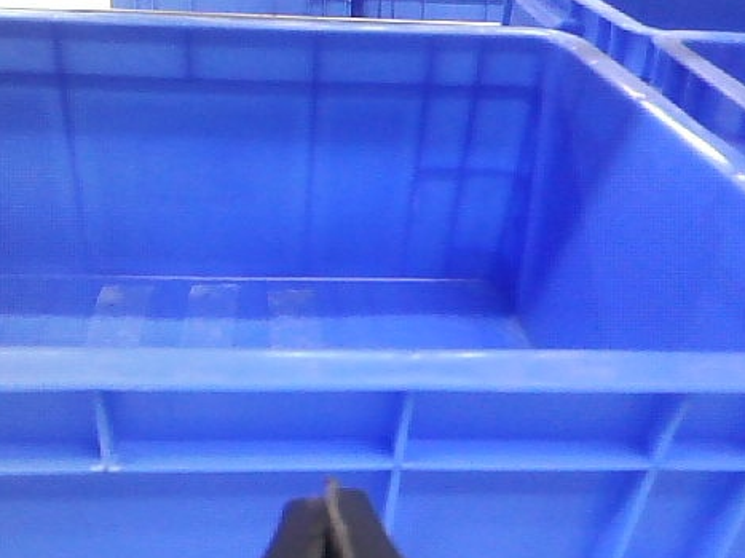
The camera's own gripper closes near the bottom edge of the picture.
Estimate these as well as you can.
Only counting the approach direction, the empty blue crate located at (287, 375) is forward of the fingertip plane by 55 millimeters.
